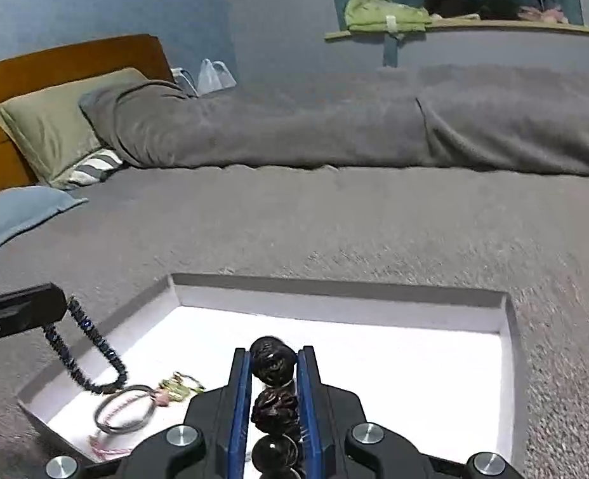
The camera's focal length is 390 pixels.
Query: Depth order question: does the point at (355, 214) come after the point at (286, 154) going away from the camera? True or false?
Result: false
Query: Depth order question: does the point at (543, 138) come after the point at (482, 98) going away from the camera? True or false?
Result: false
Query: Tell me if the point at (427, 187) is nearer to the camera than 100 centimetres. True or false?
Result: true
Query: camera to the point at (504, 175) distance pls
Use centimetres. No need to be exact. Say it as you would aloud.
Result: fifty-three centimetres
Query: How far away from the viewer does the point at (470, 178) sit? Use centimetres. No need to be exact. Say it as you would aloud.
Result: fifty-four centimetres
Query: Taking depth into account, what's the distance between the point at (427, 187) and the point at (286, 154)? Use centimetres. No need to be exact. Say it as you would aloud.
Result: thirty-four centimetres
